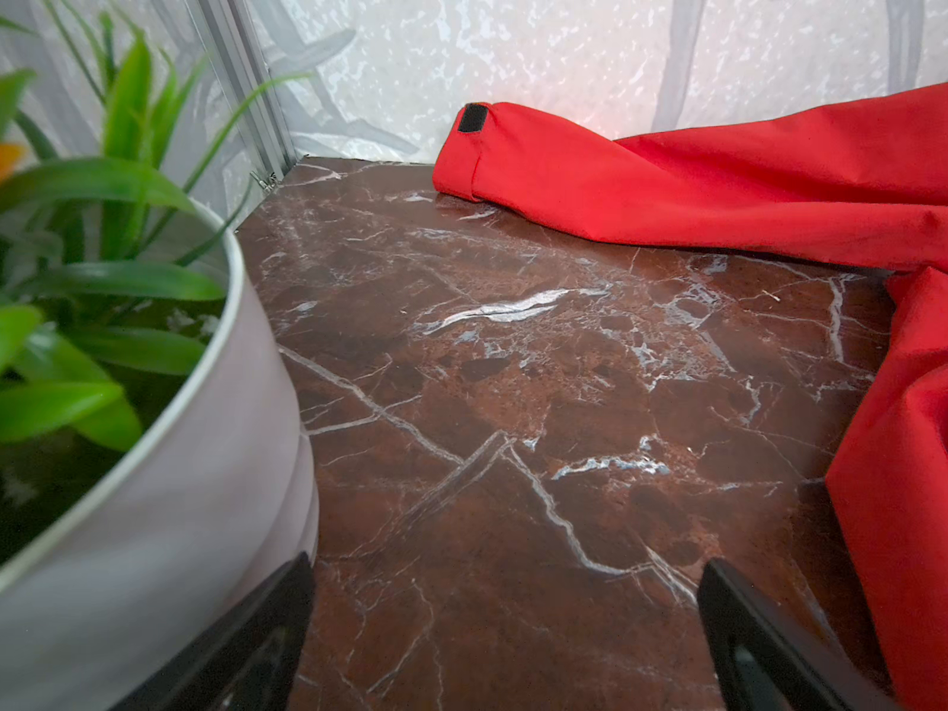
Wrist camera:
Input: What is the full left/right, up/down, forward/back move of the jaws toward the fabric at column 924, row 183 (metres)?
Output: 0.277 right, then 0.064 up, then 0.215 forward
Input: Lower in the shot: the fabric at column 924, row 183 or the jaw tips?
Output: the jaw tips
